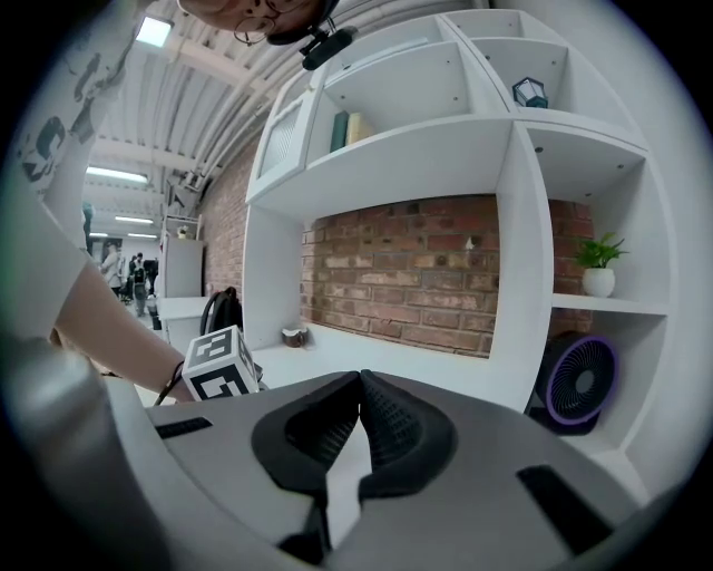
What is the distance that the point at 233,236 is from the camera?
4.408 ft

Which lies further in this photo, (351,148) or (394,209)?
(394,209)

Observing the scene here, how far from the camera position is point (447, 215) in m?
0.481

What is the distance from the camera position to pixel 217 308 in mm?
775

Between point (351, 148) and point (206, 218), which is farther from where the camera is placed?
point (206, 218)

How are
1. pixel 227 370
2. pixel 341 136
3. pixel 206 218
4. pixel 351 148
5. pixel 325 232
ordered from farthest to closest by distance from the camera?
pixel 206 218, pixel 325 232, pixel 341 136, pixel 351 148, pixel 227 370

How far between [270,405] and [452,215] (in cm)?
59.7

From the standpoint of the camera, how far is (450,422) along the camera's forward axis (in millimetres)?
46

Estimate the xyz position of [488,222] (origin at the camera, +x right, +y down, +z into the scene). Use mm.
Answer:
(391, -188, 418)

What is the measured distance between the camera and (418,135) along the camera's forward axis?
22.4 cm

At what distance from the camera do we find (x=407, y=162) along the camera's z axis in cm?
30.2

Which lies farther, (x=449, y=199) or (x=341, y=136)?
(x=449, y=199)

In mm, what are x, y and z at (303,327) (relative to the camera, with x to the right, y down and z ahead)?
(-230, 177, 672)

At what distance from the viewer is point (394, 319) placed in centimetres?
57.3

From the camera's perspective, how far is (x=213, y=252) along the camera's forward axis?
1718mm

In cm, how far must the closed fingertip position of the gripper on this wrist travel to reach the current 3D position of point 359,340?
45.7

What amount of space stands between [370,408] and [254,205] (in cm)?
66.6

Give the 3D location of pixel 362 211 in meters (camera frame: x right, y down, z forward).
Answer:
(0.015, -0.292, 0.638)

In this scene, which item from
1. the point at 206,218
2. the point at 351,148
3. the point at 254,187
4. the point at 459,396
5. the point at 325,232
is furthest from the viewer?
the point at 206,218

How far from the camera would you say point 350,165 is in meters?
0.327

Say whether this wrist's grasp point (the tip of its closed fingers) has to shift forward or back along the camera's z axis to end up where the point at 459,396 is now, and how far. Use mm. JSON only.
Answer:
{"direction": "back", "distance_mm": 43}

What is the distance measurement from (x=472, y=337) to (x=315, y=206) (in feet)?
2.204

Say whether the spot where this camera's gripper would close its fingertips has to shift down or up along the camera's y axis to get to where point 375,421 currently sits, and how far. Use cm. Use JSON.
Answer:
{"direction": "down", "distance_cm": 2.8}

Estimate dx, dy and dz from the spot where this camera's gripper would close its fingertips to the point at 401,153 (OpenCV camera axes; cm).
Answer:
(9.0, -31.0, 16.9)

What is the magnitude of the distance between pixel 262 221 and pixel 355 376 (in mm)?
635

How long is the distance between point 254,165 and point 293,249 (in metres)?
0.362

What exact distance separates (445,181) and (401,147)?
0.159 metres
